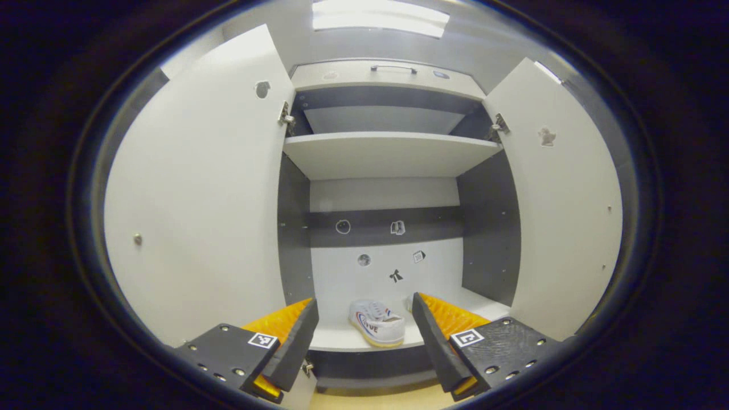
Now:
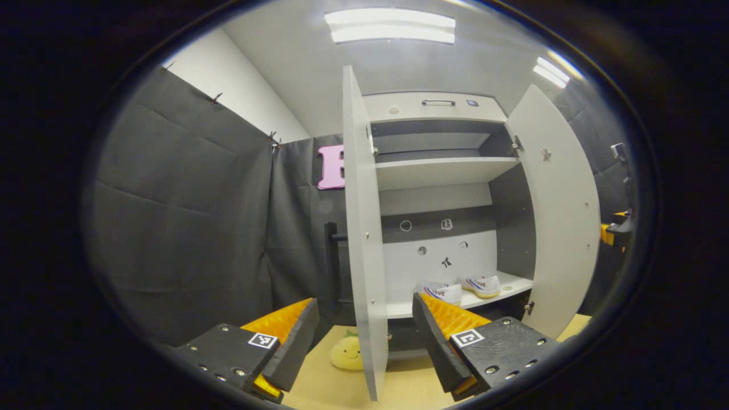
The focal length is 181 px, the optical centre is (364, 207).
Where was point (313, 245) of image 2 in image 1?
hidden
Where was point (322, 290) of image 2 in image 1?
hidden
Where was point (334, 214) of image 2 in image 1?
hidden
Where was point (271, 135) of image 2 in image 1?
hidden
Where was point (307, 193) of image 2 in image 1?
hidden
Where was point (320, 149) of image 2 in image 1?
hidden
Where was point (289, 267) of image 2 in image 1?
hidden
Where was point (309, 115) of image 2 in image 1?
hidden
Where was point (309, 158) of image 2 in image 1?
hidden
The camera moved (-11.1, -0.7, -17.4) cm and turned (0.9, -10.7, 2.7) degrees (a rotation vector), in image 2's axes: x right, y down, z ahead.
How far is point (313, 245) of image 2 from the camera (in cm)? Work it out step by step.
Same point in image 1: hidden, so can't triangulate
Estimated depth ≈ 94.1 cm
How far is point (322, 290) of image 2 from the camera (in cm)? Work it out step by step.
Same point in image 1: hidden, so can't triangulate
Estimated depth ≈ 86.7 cm
